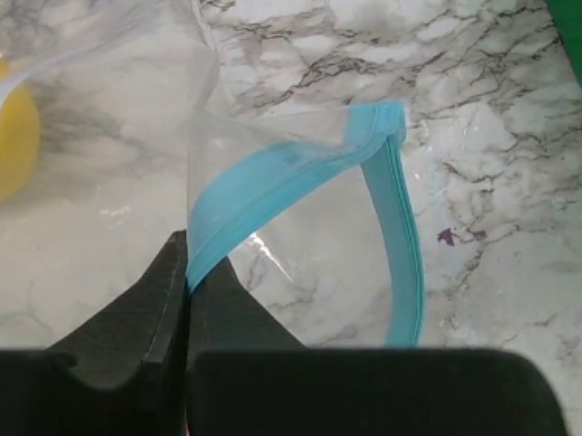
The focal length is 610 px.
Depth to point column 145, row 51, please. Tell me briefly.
From where the picture was taken, point column 145, row 51 is about 306 mm away.

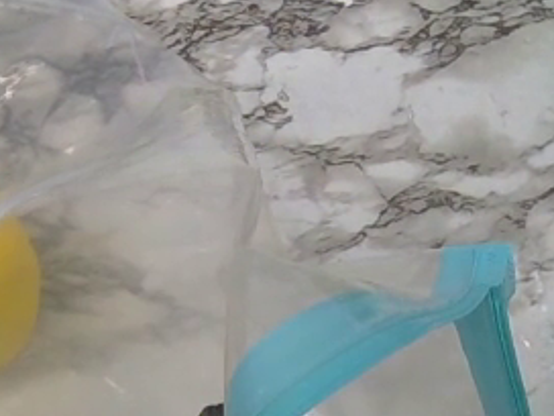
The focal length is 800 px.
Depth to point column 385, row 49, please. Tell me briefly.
From where the picture was taken, point column 385, row 49 is about 344 mm away.

